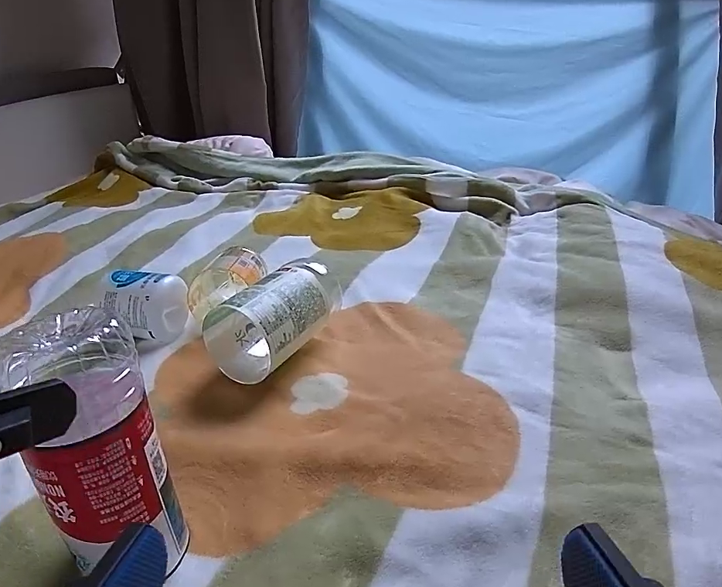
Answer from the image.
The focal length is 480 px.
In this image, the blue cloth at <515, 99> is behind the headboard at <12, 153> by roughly 0.21 metres.
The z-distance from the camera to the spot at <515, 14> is 0.99 metres.
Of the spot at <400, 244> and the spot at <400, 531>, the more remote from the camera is the spot at <400, 244>.
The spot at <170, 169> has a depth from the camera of 0.91 metres.
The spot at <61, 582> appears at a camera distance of 0.17 metres.
